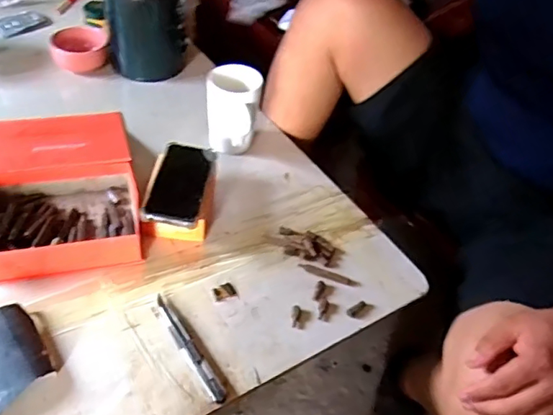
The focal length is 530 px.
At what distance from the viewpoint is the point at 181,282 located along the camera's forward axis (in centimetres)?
67.9

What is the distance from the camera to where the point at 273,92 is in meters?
0.919

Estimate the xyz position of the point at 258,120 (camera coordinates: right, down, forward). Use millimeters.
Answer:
(-31, -153, 931)

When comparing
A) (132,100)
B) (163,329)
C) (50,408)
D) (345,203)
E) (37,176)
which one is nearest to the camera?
(50,408)

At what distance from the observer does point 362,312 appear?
68.5 centimetres

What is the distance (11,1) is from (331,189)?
824 mm

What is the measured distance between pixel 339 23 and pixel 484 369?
1.761 ft

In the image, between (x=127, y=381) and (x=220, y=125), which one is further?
(x=220, y=125)

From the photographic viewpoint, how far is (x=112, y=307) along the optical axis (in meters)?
0.634

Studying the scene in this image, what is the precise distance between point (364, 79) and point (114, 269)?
0.498 m

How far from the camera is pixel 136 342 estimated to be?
0.607m

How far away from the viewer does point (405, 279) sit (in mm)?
732

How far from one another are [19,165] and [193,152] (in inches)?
9.55

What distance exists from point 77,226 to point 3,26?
58.2 centimetres

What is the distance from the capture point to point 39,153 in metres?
0.751

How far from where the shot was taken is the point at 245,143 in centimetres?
84.0

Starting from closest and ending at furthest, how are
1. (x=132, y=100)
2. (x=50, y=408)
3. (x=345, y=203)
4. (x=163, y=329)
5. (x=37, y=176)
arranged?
(x=50, y=408) < (x=163, y=329) < (x=37, y=176) < (x=345, y=203) < (x=132, y=100)

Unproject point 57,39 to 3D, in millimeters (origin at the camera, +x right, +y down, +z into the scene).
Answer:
(-398, -307, 944)

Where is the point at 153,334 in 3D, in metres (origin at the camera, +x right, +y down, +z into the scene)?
(-0.145, 0.150, 0.617)

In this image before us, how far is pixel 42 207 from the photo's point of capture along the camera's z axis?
0.716 metres

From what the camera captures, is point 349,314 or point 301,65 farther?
point 301,65

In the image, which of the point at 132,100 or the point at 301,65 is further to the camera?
the point at 132,100

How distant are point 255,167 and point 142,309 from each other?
1.012 feet
